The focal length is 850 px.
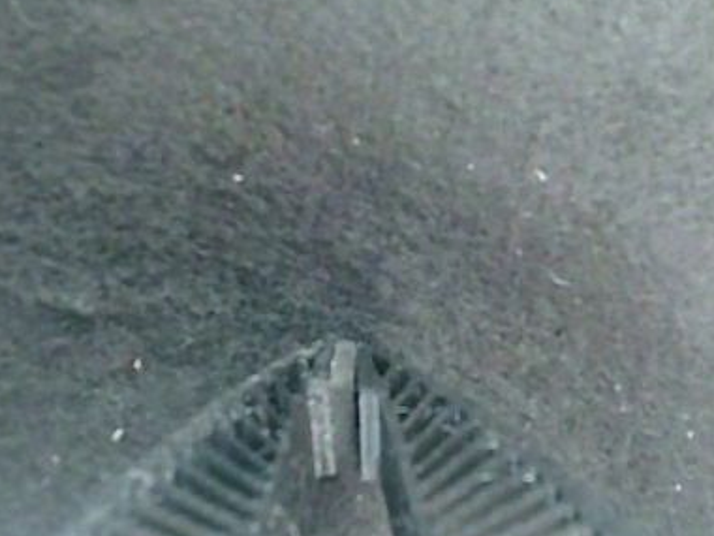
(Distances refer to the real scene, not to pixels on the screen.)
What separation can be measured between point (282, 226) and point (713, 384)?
7.7 cm

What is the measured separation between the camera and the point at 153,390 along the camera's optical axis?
13.5 cm

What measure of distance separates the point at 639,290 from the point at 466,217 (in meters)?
0.032

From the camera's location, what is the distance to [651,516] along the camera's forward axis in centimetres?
14.9

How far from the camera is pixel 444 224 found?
5.17 inches

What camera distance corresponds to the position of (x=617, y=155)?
131 millimetres

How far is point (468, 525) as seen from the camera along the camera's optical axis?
0.106 m

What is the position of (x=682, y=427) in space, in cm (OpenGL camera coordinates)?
(5.5, -2.7, -14.5)

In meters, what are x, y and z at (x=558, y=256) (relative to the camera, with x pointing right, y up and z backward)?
(0.032, 0.002, -0.135)

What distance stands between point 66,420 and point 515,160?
80 millimetres

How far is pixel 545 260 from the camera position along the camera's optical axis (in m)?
0.135

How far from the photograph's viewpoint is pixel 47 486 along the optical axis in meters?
0.139

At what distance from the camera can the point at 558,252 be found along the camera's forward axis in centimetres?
13.4
